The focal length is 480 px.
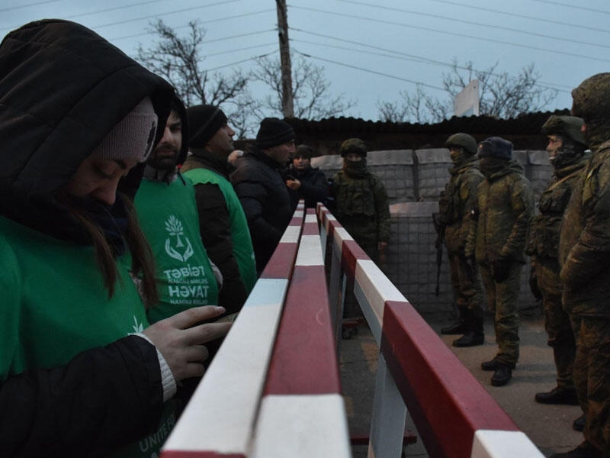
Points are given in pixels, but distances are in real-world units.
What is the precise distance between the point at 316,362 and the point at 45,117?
0.68 metres

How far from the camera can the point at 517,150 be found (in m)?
8.12

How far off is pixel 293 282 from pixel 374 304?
20 centimetres

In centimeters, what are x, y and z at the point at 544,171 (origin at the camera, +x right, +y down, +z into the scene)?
(370, -89, 747)

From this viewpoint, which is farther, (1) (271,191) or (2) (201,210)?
(1) (271,191)

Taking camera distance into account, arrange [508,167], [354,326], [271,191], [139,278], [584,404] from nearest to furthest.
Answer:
[139,278]
[584,404]
[271,191]
[508,167]
[354,326]

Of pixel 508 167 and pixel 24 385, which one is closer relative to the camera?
pixel 24 385

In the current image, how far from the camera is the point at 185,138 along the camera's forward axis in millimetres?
2109

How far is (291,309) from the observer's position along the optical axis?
2.63 ft

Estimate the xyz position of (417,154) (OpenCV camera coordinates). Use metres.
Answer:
(1.76, -1.17, 7.57)

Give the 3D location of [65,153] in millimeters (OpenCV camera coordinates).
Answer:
(-439, -139, 887)

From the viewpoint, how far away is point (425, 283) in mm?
6605

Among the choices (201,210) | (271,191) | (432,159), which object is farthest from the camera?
(432,159)

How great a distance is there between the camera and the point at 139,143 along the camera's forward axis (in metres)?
1.08

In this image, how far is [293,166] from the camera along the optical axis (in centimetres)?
603

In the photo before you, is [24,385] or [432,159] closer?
[24,385]

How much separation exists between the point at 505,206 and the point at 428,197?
2.85m

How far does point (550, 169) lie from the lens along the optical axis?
7.51 m

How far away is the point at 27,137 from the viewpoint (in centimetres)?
87

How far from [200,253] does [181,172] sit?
0.64 m

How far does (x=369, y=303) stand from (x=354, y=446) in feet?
7.18

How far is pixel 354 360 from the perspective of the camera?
5.05 metres

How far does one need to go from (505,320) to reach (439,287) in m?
2.01
